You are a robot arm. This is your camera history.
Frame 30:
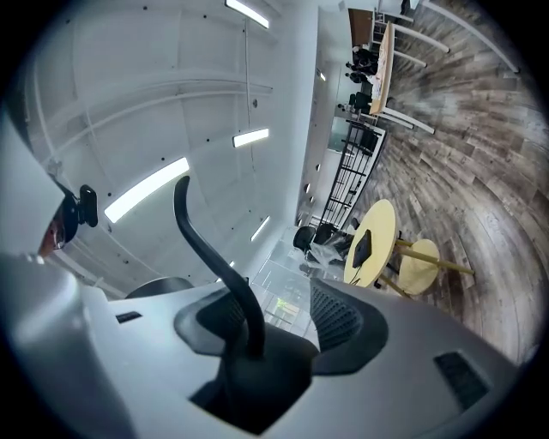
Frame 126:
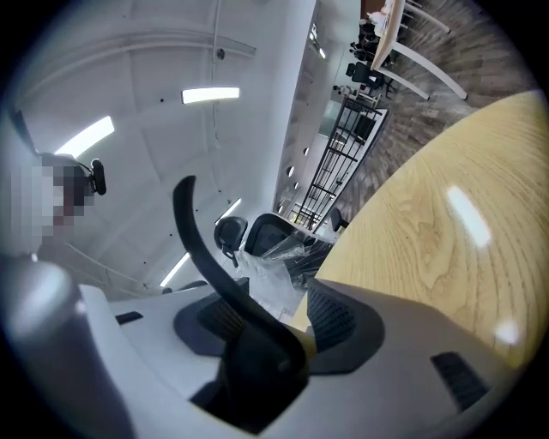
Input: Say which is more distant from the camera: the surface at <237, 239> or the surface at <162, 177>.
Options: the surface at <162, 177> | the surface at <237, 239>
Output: the surface at <162, 177>
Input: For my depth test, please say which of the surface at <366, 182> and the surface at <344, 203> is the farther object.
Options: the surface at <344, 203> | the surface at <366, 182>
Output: the surface at <344, 203>
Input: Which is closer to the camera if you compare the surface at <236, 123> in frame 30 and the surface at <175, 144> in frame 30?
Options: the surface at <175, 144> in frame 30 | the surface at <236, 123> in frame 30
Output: the surface at <175, 144> in frame 30
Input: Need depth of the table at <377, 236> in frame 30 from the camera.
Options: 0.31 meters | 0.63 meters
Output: 0.63 meters
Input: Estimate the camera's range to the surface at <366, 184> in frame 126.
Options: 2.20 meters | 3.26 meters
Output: 2.20 meters
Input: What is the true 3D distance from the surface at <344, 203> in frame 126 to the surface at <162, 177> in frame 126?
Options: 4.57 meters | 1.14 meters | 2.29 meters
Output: 4.57 meters
